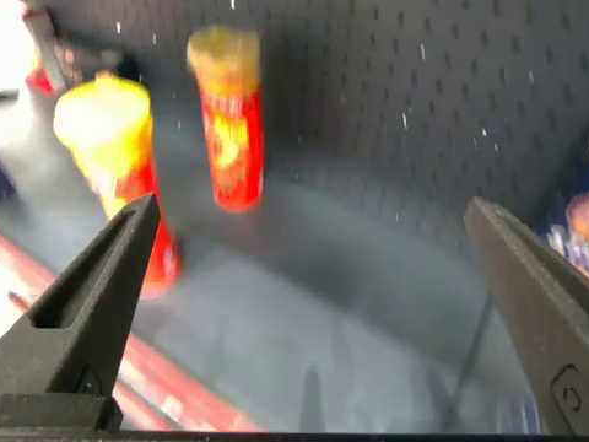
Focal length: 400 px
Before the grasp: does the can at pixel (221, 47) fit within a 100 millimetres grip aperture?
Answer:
Yes
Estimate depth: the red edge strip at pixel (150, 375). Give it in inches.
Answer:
It's 15.7 inches away.
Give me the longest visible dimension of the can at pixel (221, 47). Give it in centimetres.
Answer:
22.5 centimetres or so.
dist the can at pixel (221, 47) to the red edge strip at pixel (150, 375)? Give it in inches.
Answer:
Best guess: 13.3 inches.
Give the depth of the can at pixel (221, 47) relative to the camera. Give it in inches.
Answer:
Its depth is about 16.2 inches.
